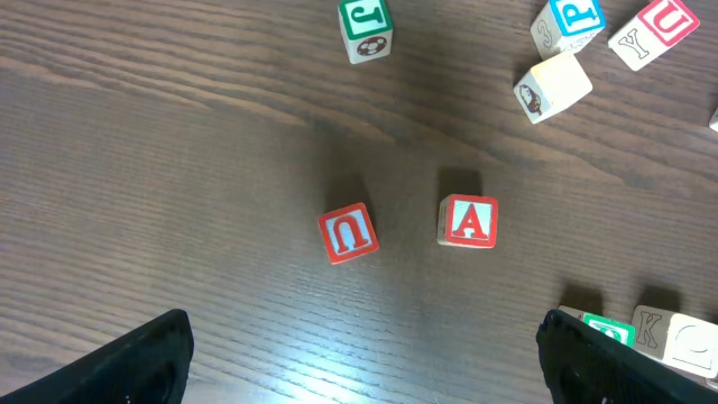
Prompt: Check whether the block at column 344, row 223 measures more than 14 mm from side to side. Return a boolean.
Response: true

